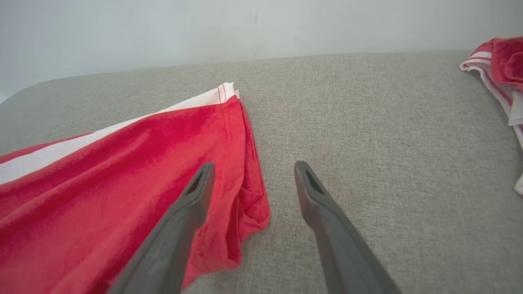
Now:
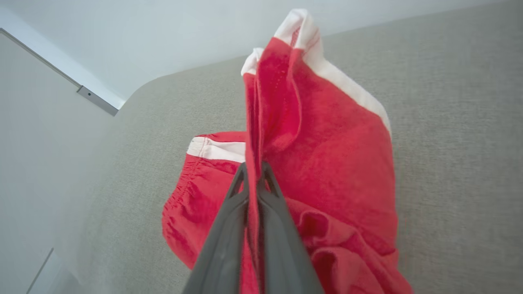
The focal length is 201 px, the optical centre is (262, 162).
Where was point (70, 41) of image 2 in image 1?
out of view
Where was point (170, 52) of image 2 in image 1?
[72, 50]
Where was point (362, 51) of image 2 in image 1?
[282, 84]
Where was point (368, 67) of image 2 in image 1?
[286, 105]
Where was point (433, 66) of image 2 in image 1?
[356, 114]
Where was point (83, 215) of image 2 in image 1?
out of view
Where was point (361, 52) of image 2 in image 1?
[281, 85]
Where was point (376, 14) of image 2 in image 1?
[305, 48]
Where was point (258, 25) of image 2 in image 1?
[180, 36]
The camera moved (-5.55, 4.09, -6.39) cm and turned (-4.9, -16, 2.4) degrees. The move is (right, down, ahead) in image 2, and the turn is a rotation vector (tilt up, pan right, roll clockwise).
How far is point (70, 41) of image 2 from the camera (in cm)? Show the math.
In image 1: out of view, so can't triangulate
Estimated depth ≈ 79.7 cm
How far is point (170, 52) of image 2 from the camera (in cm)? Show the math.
In image 1: (72, 50)
Lens distortion: too large to triangulate
Estimated depth ≈ 66.3 cm
